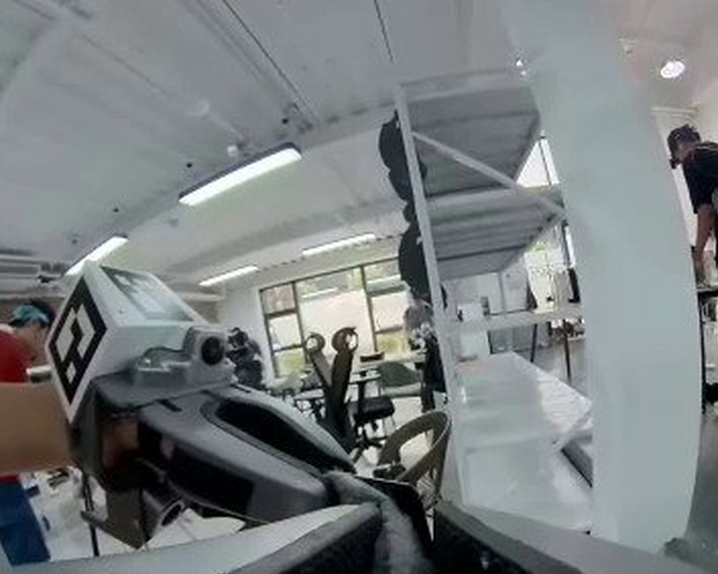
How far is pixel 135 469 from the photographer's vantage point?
0.399ft

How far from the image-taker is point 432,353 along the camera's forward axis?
1198 mm

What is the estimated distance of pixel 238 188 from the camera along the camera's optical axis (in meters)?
3.44

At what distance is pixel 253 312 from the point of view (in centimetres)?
528.4

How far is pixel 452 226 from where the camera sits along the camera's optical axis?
1.25m

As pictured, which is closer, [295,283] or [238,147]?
[238,147]

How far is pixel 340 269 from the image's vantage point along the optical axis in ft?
16.42

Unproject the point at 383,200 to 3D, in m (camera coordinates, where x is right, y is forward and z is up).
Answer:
(0.332, 4.438, 1.242)

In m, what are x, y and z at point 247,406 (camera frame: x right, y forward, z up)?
(-0.070, 0.176, -0.070)

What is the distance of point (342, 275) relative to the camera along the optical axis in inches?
197.10

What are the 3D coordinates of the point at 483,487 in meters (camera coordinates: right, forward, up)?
(0.587, 1.185, -0.952)

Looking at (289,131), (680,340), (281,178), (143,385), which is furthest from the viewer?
(281,178)

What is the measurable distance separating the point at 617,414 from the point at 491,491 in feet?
2.81

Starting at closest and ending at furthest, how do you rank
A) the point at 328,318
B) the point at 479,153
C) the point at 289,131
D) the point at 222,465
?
1. the point at 222,465
2. the point at 479,153
3. the point at 289,131
4. the point at 328,318

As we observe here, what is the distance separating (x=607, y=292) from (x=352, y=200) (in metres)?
3.94

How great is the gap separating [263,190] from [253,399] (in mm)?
3769

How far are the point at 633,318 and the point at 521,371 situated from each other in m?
1.34

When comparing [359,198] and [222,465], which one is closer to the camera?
[222,465]

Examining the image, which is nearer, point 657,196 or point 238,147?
point 657,196

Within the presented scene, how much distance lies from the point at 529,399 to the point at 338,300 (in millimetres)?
3985

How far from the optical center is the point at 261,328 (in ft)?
17.20

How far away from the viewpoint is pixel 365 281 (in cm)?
494.4

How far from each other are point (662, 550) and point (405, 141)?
152.7cm
